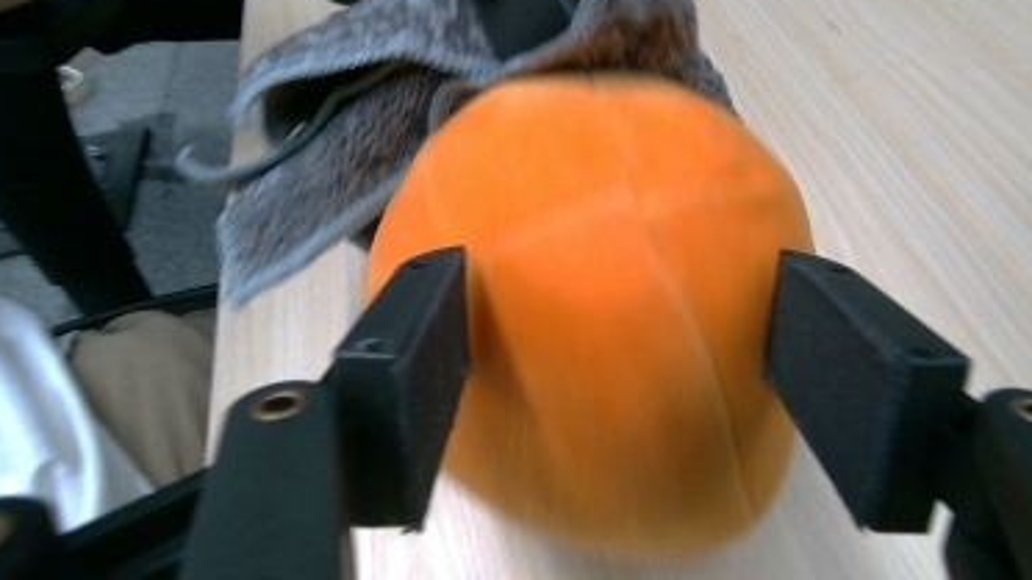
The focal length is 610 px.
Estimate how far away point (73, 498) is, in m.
0.259
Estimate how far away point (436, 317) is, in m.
0.080
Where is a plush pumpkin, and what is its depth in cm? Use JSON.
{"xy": [611, 198], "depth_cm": 9.7}
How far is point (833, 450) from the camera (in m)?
0.081
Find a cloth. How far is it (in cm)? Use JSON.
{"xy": [350, 92], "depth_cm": 15.6}
